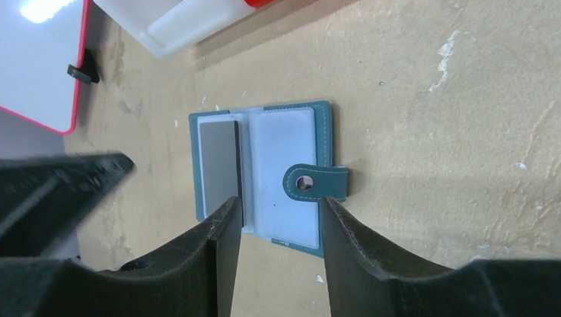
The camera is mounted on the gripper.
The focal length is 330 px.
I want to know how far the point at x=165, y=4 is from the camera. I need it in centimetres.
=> ~29.0 cm
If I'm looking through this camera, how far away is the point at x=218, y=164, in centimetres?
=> ~28.3 cm
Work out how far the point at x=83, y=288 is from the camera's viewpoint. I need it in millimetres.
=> ~37 mm
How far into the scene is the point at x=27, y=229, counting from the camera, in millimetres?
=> ~164 mm
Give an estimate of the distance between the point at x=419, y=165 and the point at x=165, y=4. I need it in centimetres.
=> ~24.9 cm
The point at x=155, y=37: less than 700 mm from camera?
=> yes
